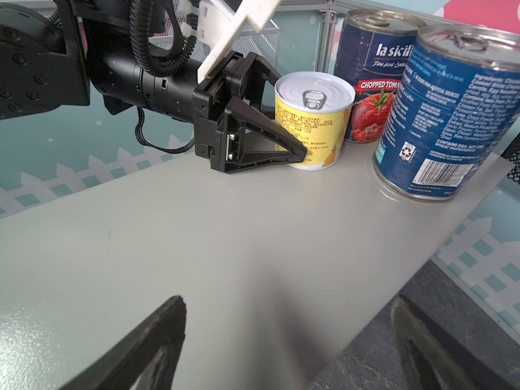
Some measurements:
the short yellow can at <314, 95> left or right of hand	Right.
sideways and up-down end effector shift to the tall can at <476, 73>	Right: 11.3 cm, up: 8.5 cm.
the tall can at <476, 73> forward separation from the fingertips along the tool axis	8.0 cm.
end effector to the short yellow can at <314, 95> axial	15.2 cm.
